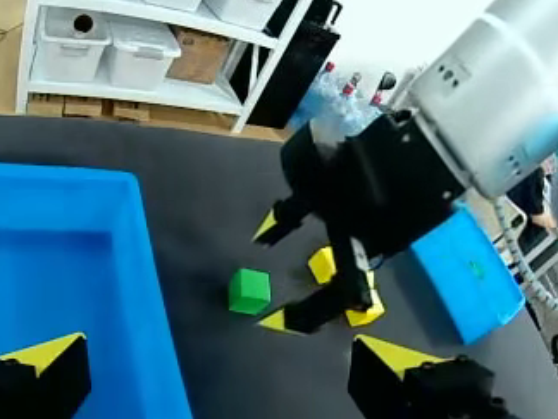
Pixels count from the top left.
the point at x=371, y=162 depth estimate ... 238 millimetres.
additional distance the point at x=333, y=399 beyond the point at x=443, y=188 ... 99 millimetres.
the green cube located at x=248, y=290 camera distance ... 317 millimetres.
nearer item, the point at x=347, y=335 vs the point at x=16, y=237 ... The point at x=16, y=237.
